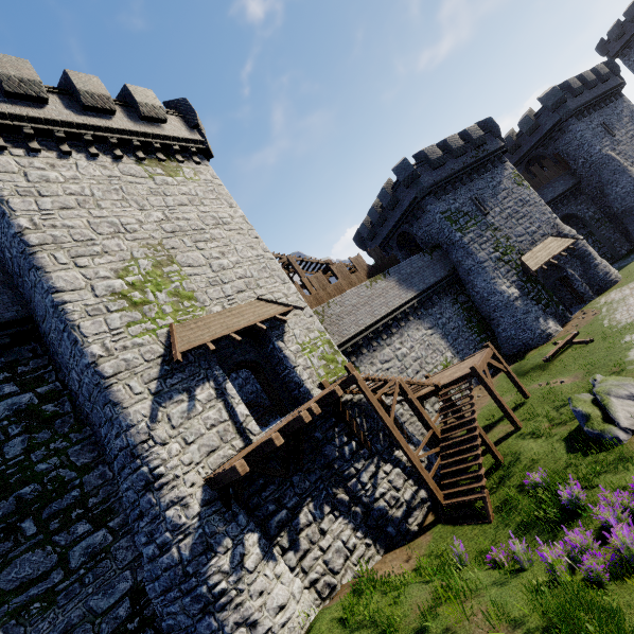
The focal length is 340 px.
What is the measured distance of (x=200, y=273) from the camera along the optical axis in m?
14.0

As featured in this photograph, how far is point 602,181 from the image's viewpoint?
33.9 m

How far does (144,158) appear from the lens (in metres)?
15.5

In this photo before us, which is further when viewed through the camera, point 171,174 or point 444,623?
point 171,174

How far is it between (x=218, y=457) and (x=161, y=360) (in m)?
3.63

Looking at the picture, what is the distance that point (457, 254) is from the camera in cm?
2657

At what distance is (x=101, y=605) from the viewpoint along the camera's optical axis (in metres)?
9.30

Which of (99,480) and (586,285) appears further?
(586,285)

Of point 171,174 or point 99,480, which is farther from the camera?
point 171,174

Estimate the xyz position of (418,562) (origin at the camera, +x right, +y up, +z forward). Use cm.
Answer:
(316, -770, 1052)

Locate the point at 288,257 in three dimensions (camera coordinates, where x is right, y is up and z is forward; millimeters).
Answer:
(-1902, 3967, 22673)

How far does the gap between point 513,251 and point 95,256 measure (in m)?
27.7

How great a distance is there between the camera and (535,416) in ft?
49.9

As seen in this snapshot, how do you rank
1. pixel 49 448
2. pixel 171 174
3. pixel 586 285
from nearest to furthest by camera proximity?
pixel 49 448, pixel 171 174, pixel 586 285

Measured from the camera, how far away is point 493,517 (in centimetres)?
1094

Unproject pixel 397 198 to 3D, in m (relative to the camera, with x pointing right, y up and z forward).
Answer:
(6.60, 9.78, 28.53)

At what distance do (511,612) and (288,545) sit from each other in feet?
20.7

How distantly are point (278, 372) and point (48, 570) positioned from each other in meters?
9.19

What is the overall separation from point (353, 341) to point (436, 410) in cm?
682

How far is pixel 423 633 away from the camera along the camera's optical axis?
705 centimetres

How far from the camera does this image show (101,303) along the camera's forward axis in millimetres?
10859

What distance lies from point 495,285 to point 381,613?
2285cm

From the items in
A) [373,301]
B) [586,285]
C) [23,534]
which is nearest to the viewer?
[23,534]
